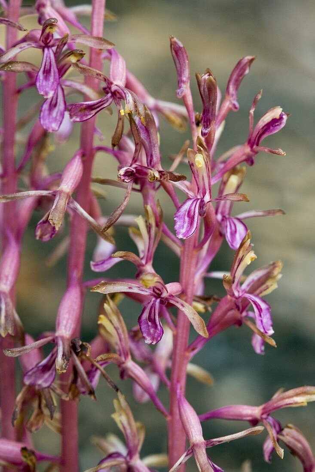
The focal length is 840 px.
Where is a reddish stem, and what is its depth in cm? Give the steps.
Pixel: (181, 355)
Endpoints: (170, 467), (197, 231)
Size in pixels = √((197 - 170)² + (467 - 231)²) = 238 px
Real size ≈ 4.0 cm
Distance = focal length · real size / size in pixels = 840 · 4.0 / 238 = 14.1 cm
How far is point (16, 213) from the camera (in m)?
0.16
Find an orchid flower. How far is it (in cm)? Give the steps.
Pixel: (252, 288)
Endpoints: (243, 239), (261, 352)
Size in pixels = √((261 - 243)² + (352 - 239)²) = 114 px
Real size ≈ 1.9 cm
Distance = focal length · real size / size in pixels = 840 · 1.9 / 114 = 14.0 cm
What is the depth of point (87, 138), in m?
0.15
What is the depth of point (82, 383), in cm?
14.2
